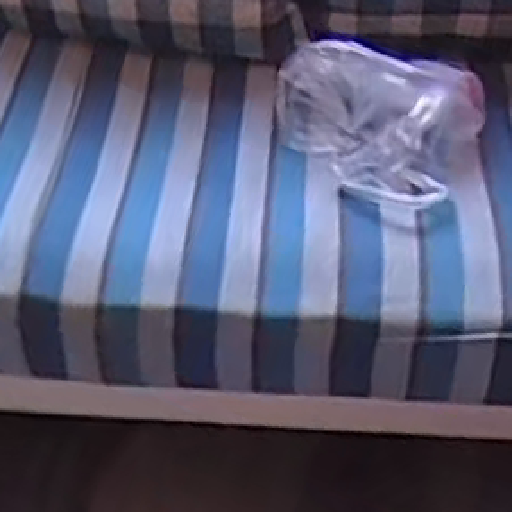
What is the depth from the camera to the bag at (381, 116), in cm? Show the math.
Edge pixels: (276, 102), (477, 150)
True size across the view: about 26.1 cm
Size in pixels = sqrt((477 - 276)^2 + (150 - 102)^2) = 207 px
Focal length: about 1040 px
Distance = focal length * true size / size in pixels = 1040 * 26.1 / 207 = 131.1 cm
